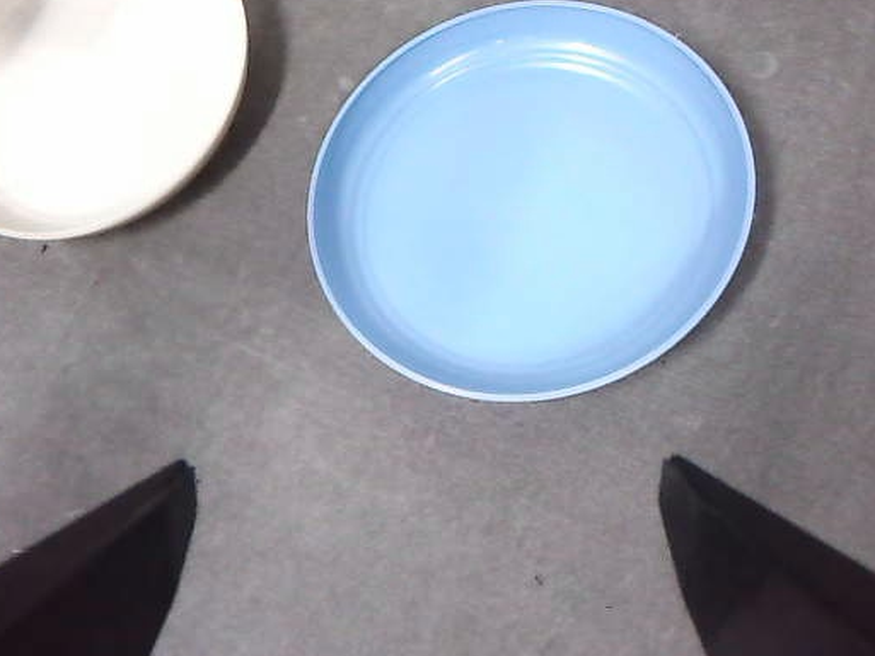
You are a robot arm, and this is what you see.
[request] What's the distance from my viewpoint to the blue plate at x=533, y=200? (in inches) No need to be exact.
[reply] About 15 in
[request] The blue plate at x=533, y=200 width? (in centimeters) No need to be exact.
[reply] About 20 cm
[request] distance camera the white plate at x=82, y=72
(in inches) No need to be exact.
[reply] About 18 in
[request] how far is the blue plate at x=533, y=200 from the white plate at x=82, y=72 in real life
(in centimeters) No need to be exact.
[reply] About 28 cm
